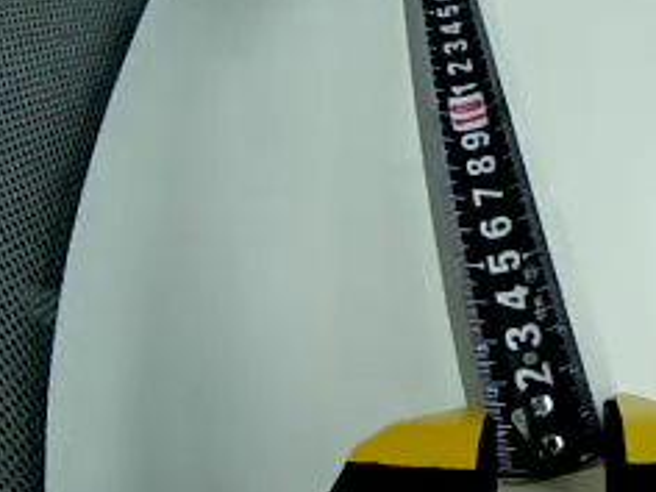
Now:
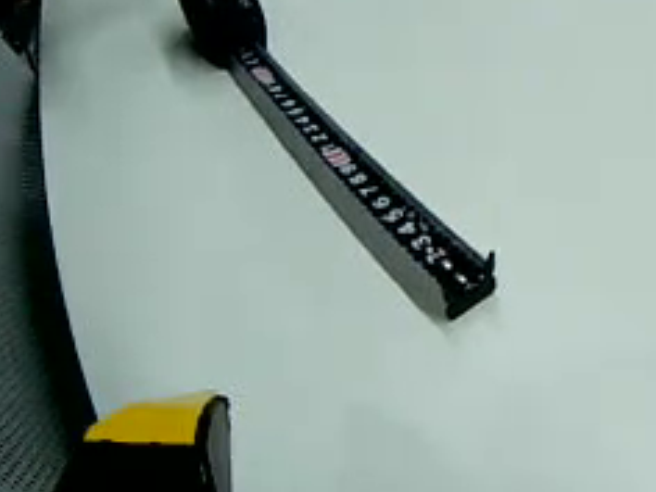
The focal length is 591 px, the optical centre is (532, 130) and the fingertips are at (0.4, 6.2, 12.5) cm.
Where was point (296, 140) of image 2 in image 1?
[422, 48]
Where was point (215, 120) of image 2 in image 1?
[350, 5]
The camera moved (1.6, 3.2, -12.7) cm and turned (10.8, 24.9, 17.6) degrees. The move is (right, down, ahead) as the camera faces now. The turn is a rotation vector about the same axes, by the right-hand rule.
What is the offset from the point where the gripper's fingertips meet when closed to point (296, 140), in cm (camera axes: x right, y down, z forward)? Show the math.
In image 1: (422, 48)
Lens distortion: too large to triangulate
Estimated depth ~ 28.1 cm
Right of the camera ~ -11.9 cm
Down from the camera ~ 0.5 cm
From the fingertips = (right, down, depth) - fingertips = (-11.9, 0.5, 28.1) - (0.4, 6.2, 12.5) = (-12.3, -5.7, 15.6) cm
Would the fingertips close on that exact spot? no
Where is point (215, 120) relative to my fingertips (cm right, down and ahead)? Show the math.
In image 1: (350, 5)
Lens distortion: too large to triangulate
Estimated depth ~ 30.3 cm
Right of the camera ~ -18.1 cm
Down from the camera ~ -0.5 cm
From the fingertips = (right, down, depth) - fingertips = (-18.1, -0.5, 30.3) - (0.4, 6.2, 12.5) = (-18.5, -6.7, 17.8) cm
Would the fingertips close on that exact spot? no
